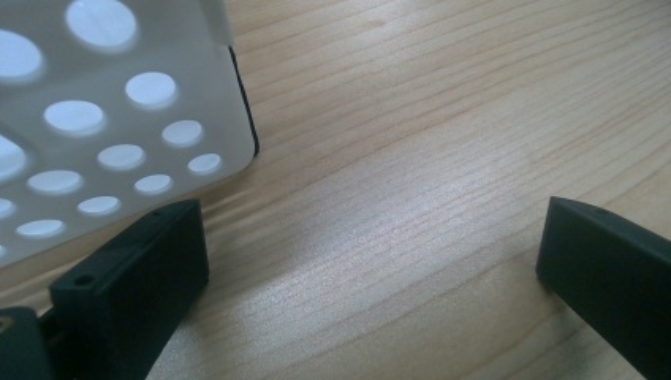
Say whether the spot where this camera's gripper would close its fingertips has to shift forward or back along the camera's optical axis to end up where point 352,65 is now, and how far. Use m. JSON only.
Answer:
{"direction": "forward", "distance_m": 0.019}

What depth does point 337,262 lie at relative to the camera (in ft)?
0.33

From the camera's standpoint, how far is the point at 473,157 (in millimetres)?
117

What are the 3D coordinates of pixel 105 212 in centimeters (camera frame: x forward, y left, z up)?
(9.2, 6.2, -0.6)

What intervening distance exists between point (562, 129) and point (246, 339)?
0.13 meters

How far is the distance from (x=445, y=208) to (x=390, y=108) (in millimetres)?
41

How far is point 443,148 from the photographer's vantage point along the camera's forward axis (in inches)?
4.65

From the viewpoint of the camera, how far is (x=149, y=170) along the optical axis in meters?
0.09

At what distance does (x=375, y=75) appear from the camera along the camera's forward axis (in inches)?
5.14

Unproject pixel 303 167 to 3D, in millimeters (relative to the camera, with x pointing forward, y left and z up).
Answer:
(114, 11, 8)

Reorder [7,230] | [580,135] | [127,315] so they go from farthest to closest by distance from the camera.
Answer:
[580,135] → [7,230] → [127,315]

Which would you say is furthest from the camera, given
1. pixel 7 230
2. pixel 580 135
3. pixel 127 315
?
pixel 580 135

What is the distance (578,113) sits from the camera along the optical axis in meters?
0.12

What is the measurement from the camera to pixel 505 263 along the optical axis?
0.338 feet

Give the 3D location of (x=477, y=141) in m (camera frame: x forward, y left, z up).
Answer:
(0.119, -0.049, 0.017)

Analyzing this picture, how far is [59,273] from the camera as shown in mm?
97

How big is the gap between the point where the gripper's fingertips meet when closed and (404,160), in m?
0.02

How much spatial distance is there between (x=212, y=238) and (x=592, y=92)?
0.477 ft

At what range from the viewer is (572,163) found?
0.384ft

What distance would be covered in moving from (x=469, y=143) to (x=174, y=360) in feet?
0.37

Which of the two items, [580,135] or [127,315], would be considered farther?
[580,135]

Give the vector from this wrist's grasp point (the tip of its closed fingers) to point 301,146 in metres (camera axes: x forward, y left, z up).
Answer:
(0.003, 0.021, 0.022)

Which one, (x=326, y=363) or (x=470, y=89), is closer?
(x=326, y=363)

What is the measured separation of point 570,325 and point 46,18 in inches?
5.27

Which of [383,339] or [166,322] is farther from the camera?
[383,339]

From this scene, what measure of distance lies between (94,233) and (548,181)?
0.14 metres

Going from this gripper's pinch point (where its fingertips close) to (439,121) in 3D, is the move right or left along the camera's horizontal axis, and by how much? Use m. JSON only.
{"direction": "right", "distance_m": 0.027}
